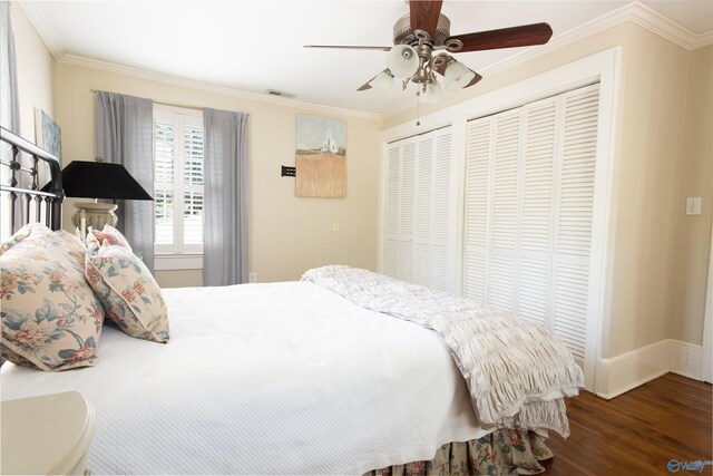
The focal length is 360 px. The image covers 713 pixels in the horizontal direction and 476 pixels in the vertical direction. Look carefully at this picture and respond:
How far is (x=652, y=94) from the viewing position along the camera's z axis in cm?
248

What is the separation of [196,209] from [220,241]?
41 cm

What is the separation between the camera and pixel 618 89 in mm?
2330

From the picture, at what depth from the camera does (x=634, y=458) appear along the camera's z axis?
5.75 ft

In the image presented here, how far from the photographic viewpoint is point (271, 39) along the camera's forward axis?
2775 mm

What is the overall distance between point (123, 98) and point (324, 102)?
78.1 inches

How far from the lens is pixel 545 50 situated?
279 cm

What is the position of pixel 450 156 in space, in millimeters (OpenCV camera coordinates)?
(942, -814, 3650)

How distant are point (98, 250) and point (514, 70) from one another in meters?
3.18

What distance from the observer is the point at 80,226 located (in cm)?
283

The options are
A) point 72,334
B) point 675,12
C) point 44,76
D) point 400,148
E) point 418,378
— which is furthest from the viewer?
point 400,148

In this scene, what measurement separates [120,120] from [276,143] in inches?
58.3

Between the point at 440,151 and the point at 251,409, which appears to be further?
the point at 440,151

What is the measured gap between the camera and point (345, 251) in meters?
4.62

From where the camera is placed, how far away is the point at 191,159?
3.71m

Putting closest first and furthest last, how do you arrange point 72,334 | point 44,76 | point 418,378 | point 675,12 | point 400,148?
1. point 72,334
2. point 418,378
3. point 675,12
4. point 44,76
5. point 400,148

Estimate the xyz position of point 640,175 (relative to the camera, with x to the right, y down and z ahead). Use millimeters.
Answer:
(1919, -422, 2469)

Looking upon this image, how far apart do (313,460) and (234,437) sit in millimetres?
269

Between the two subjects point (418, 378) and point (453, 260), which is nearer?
point (418, 378)

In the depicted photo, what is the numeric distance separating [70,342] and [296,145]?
3456 millimetres

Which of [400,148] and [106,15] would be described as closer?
[106,15]

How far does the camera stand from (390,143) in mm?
4625

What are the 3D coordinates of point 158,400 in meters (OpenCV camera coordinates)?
(-0.55, 0.45, 1.01)
